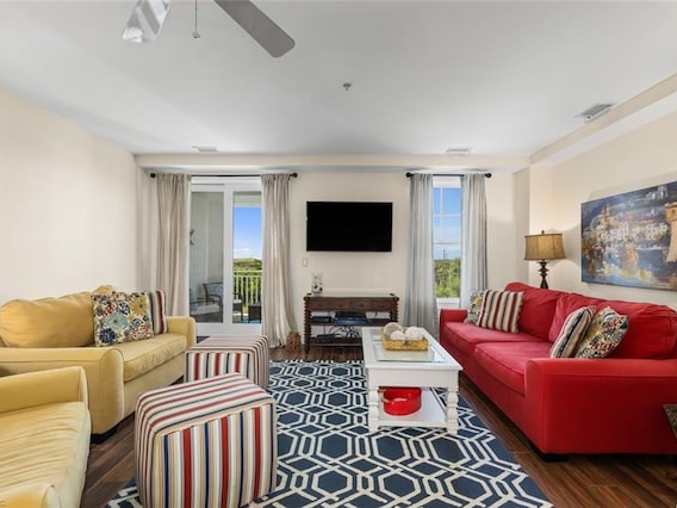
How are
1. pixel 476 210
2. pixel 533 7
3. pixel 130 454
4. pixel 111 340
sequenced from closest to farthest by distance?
pixel 533 7 → pixel 130 454 → pixel 111 340 → pixel 476 210

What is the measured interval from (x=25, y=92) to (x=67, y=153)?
0.71 m

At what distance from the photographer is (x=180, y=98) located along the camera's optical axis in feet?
9.59

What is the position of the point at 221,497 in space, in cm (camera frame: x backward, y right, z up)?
(-165, -52, -109)

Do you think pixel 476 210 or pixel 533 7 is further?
pixel 476 210

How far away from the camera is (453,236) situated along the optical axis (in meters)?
4.99

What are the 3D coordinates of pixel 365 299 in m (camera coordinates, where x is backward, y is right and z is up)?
(-4.48, 0.33, -0.56)

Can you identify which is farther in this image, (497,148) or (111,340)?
(497,148)

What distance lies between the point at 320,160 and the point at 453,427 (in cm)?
330

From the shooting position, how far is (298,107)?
310 centimetres

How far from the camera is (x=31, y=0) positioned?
1.83m

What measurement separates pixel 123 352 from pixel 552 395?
9.69 ft

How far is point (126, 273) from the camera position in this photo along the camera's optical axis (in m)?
4.52

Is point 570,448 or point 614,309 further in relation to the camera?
point 614,309

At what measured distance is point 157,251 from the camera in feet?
16.1

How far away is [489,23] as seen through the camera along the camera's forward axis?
1.94m

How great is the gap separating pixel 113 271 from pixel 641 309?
4.92 meters

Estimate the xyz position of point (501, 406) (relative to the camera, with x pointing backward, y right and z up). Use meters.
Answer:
(-2.65, 1.19, -1.11)

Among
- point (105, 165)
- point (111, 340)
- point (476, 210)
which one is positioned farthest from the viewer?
point (476, 210)

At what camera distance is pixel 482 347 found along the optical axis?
9.90ft

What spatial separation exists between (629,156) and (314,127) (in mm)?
2856

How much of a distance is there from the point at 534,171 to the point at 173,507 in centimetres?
472

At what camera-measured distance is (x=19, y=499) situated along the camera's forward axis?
972 mm
